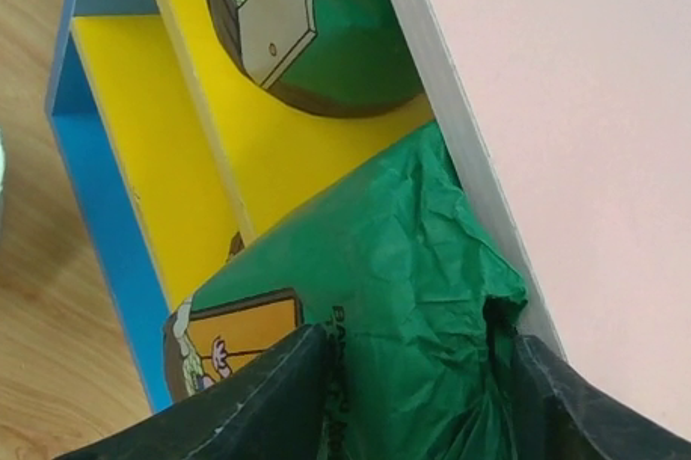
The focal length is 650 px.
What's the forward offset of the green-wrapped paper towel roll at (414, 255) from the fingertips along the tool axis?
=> 10 mm
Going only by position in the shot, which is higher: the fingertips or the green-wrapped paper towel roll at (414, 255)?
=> the green-wrapped paper towel roll at (414, 255)
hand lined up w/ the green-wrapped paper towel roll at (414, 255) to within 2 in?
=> yes
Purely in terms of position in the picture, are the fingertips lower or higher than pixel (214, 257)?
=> lower
